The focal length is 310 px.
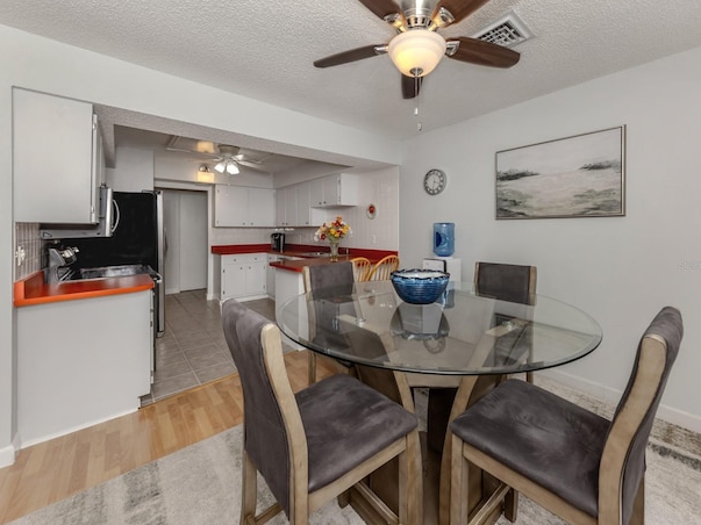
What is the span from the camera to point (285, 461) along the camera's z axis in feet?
2.94

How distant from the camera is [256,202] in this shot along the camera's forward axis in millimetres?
5935

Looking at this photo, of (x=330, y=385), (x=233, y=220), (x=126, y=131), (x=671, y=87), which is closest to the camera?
(x=330, y=385)

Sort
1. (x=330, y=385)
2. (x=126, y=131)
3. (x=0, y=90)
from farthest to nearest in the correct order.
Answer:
(x=126, y=131)
(x=0, y=90)
(x=330, y=385)

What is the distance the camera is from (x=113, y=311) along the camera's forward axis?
6.79 feet

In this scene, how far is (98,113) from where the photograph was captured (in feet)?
6.93

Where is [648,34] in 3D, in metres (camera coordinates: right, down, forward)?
(1.71, -1.31, 1.80)

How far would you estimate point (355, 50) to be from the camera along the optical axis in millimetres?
1496

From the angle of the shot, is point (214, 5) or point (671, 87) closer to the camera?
point (214, 5)

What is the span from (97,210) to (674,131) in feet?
13.3

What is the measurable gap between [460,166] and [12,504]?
3.85m

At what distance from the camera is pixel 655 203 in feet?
6.91

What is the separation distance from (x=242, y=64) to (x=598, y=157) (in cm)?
263

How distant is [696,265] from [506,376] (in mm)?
1505

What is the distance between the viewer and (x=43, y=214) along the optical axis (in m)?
1.82

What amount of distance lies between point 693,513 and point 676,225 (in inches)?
64.1

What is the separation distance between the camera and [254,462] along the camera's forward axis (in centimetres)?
110

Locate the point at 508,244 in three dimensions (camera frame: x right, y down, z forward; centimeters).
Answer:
(146, -16, 287)

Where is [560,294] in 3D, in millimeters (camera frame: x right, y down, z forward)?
(1733, 266, 2567)

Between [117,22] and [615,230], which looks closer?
[117,22]

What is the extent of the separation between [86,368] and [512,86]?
3616 mm

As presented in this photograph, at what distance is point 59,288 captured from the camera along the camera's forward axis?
2049 millimetres

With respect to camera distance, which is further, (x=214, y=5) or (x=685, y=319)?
(x=685, y=319)
